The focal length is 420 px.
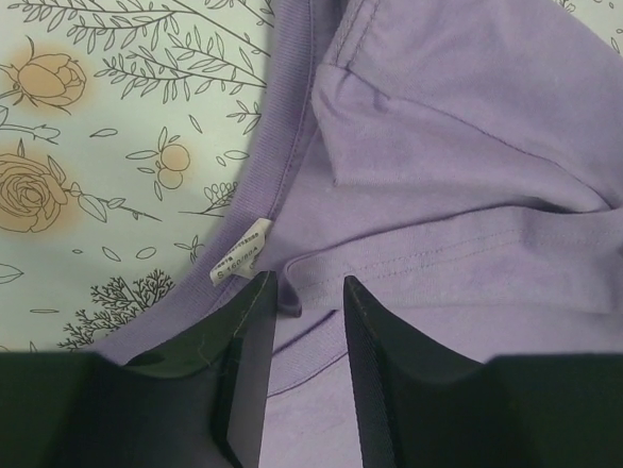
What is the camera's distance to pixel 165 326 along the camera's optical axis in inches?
6.30

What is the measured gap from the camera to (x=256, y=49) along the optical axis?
14.7 centimetres

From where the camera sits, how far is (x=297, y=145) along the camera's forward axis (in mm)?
155

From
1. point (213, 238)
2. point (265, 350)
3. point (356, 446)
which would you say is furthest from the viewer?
point (213, 238)

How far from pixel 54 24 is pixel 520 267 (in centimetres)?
20.7

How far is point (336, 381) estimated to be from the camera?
193mm

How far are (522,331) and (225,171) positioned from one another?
0.18 m

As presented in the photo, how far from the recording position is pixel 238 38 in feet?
0.47

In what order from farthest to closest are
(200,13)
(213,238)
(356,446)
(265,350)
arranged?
(213,238), (200,13), (265,350), (356,446)

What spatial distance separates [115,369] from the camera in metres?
0.04

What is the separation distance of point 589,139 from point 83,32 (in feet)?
0.69

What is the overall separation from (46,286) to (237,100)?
0.10m

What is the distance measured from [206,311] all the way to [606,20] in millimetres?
214

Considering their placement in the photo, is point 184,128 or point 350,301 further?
point 184,128

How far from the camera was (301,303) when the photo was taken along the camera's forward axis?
16.7 centimetres

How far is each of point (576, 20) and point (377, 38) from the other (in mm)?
92

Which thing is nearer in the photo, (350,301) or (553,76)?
(350,301)

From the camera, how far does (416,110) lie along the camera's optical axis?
15.4 centimetres

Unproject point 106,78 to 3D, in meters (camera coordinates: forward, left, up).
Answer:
(0.136, 0.068, 0.051)

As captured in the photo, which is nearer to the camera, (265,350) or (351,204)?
(265,350)

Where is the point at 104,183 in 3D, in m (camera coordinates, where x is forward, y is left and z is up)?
(0.145, 0.072, 0.018)

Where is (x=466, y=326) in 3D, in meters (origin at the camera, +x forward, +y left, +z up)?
(0.209, -0.078, -0.046)

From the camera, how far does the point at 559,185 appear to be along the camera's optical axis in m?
0.17
